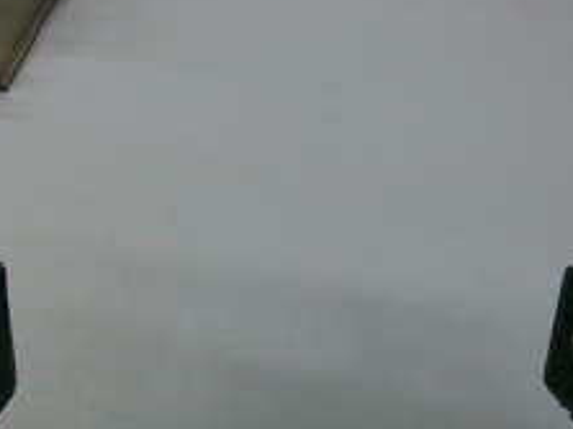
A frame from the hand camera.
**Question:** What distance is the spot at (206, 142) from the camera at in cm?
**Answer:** 20.4

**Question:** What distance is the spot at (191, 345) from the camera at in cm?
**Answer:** 15.7

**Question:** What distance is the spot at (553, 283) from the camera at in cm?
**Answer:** 16.7

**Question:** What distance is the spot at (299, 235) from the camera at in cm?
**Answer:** 17.9

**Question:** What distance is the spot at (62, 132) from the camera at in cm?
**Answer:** 20.9

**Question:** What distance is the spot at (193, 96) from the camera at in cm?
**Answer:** 21.8

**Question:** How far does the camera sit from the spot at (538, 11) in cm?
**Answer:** 24.1

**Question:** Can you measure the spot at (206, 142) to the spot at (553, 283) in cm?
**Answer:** 12.1

